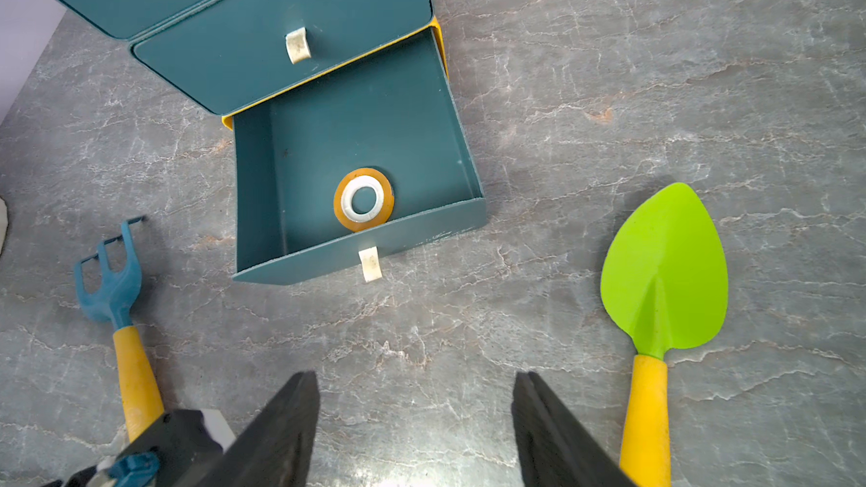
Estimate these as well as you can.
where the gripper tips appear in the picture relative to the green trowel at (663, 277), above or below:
below
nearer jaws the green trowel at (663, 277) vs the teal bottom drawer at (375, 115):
the green trowel
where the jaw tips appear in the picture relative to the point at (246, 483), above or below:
above
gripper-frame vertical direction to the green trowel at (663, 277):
down
